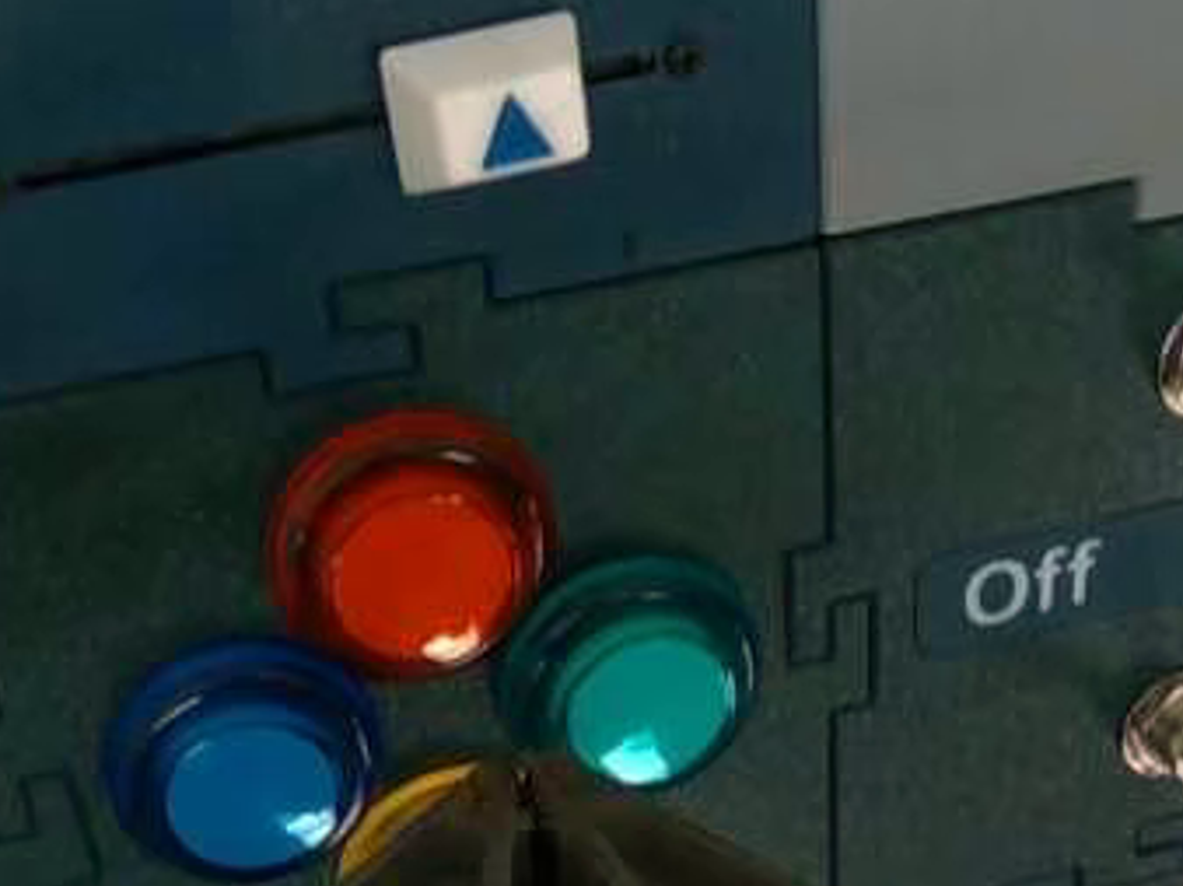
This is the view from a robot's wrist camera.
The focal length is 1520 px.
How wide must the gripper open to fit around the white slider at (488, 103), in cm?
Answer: 1.8 centimetres
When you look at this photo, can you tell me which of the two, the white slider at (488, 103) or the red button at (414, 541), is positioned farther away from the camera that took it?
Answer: The red button
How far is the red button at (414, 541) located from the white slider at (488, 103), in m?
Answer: 0.047 metres
